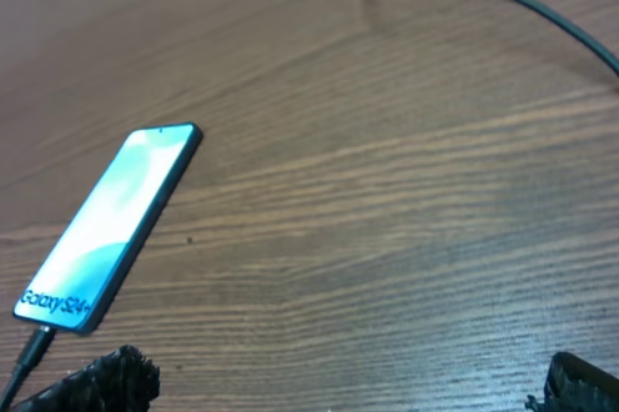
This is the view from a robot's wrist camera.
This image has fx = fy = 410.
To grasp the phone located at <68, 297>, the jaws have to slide left.
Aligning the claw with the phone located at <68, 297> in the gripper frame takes 170 mm to the left and 70 mm down.
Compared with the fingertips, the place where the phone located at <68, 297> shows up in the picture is higher.
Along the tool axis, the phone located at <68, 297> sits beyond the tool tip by 127 mm.
